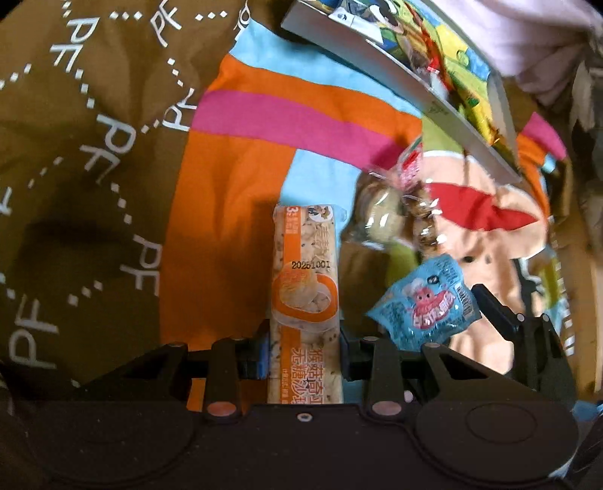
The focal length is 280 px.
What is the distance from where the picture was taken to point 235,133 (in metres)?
0.168

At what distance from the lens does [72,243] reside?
9.8 centimetres

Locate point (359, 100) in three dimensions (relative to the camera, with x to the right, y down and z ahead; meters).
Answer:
(0.048, -0.141, 0.218)

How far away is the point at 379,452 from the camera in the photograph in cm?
4.6

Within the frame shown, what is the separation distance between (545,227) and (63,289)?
53.0cm

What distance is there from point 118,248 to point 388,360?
0.434 feet

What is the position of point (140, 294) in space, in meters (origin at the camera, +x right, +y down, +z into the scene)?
(-0.086, 0.018, 0.129)

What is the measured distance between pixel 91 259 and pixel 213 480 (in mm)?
117

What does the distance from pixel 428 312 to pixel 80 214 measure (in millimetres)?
221

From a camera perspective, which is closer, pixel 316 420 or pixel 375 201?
pixel 316 420

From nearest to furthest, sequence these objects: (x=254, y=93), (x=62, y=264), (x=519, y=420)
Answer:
(x=519, y=420) → (x=62, y=264) → (x=254, y=93)

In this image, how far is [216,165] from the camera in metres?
0.165

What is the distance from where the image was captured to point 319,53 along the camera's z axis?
0.209 m

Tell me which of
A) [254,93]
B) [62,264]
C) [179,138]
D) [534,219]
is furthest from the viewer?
[534,219]

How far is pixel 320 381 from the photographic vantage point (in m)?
0.116

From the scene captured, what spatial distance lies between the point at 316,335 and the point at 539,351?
0.169 metres

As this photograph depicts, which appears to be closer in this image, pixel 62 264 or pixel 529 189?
pixel 62 264

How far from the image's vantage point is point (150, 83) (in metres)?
0.117

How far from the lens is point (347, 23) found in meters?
0.144

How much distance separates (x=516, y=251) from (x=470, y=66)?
31.4cm

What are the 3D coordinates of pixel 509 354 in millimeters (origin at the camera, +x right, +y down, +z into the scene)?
(258, 119, 273)

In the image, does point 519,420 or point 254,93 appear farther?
point 254,93

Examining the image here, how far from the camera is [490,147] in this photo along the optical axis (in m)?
0.255
